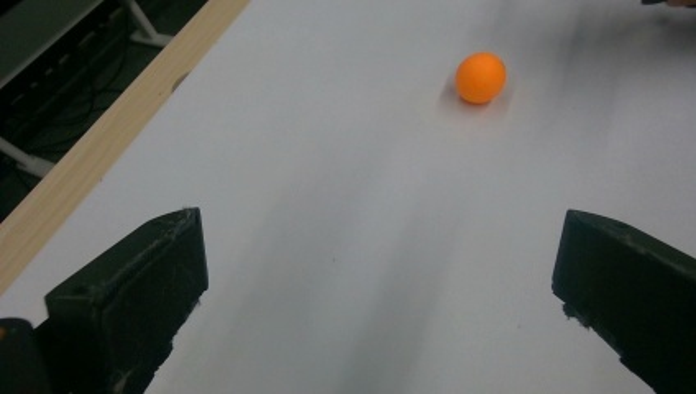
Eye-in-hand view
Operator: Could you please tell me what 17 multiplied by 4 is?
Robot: It is 68.
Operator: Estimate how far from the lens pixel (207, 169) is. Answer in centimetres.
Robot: 32.7 cm
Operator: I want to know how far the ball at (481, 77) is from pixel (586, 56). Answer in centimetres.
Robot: 12.2 cm
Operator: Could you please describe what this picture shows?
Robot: A small orange ball sits on a white surface with a light wooden edge, seen between two dark gripper fingers.
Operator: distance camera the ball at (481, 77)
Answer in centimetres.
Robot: 28.2 cm
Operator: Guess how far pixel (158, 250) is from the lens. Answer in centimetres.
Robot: 6.8 cm
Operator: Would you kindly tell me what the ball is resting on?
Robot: The ball is resting on a white surface.
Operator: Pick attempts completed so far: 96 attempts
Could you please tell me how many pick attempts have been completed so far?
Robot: 96 attempts.
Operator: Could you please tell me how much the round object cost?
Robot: Sorry, the photo can't show that.
